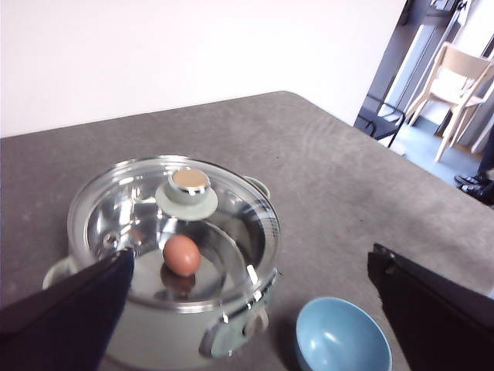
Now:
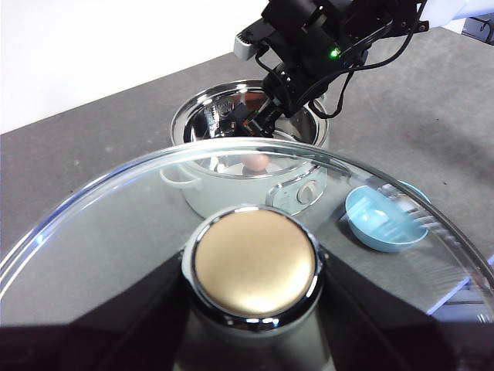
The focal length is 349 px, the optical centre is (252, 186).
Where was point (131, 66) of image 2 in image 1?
[13, 111]
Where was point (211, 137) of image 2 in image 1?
[123, 226]
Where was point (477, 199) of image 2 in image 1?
hidden
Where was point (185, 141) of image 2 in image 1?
[88, 237]
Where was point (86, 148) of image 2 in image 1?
out of view
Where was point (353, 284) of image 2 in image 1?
on the gripper
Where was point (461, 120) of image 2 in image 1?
[381, 223]
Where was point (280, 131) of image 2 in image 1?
[211, 225]
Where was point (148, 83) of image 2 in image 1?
[33, 135]
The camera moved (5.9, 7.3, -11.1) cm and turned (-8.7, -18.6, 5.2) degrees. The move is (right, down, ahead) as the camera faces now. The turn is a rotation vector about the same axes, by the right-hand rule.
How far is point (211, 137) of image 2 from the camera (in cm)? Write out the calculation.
Match in image 1: (123, 226)
Lens distortion: small
Without the rotation = (123, 226) rotated by (8.7, 18.6, -5.2) degrees = (244, 177)
Shift in y = 177 − 137 = 40 px
Pixels from centre = 177 − 186 = -9 px
Depth = (focal length × move down − pixels from centre × move ahead) / shift = (349 × 7.3 − (-9) × (-11.1)) / 40 = (2547.7 − 99.9) / 40 = 2447.8 / 40 = 61.2 cm
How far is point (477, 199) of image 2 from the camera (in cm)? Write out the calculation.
Match in image 1: hidden, so can't triangulate
Depth by eye ≈ 56.6 cm
